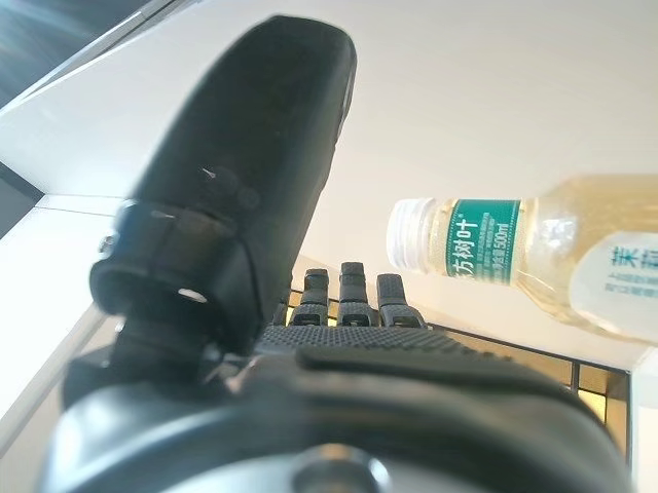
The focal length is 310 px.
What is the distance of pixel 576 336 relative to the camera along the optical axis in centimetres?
42.5

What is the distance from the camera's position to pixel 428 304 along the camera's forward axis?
0.54m

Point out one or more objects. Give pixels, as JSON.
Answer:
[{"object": "bottle", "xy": [535, 252]}]

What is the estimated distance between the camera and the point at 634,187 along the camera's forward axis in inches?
4.54
